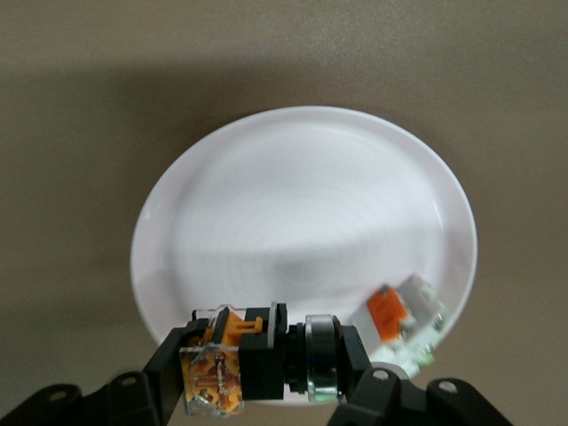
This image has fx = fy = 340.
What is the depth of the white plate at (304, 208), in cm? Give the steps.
Physical size ≈ 17.0 cm
Opposite edges: (135, 227), (473, 216)
Size in pixels = sqrt((473 - 135)^2 + (227 - 216)^2) = 338 px
Distance = focal length * physical size / size in pixels = 340 * 17.0 / 338 = 17.1 cm
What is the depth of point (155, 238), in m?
0.180
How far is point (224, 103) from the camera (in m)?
0.166
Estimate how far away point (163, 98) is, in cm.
16.4
